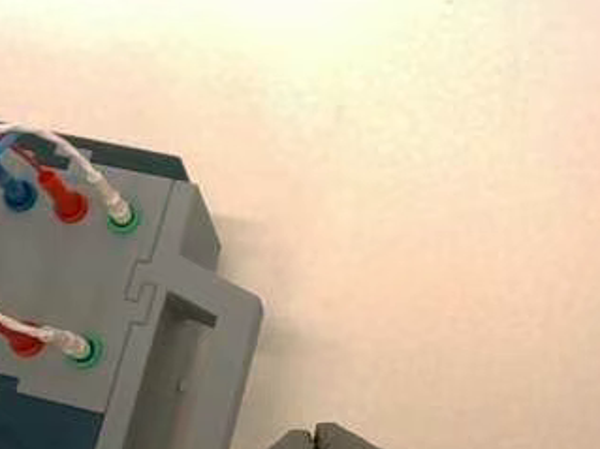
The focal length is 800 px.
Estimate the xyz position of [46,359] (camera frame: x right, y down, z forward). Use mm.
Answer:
(-98, 52, 300)

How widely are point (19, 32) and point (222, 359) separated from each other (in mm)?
242

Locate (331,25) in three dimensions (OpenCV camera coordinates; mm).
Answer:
(17, -107, 449)

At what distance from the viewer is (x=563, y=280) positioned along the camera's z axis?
39.0cm

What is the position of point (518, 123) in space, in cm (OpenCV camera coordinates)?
(11.1, -5.1, 42.1)

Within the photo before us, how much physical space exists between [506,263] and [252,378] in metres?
0.136

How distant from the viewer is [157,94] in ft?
1.442

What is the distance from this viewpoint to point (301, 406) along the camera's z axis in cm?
37.4

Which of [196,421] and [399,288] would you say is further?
[399,288]

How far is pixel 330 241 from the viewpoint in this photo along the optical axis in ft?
1.325

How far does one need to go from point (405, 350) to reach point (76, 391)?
0.527 feet

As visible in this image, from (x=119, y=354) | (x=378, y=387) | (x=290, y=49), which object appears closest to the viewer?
(x=119, y=354)

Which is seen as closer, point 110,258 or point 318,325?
point 110,258

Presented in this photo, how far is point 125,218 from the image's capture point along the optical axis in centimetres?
31.7

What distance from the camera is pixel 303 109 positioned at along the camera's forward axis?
431mm

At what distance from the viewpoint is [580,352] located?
1.237 ft

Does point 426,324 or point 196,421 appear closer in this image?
point 196,421

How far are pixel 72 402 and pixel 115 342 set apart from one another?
2.8cm

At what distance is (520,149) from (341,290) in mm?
117

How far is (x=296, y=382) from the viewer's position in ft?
1.243

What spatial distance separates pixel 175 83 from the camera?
441 millimetres

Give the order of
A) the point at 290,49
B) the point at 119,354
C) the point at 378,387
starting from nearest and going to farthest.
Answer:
1. the point at 119,354
2. the point at 378,387
3. the point at 290,49

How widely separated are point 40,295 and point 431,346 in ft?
0.598
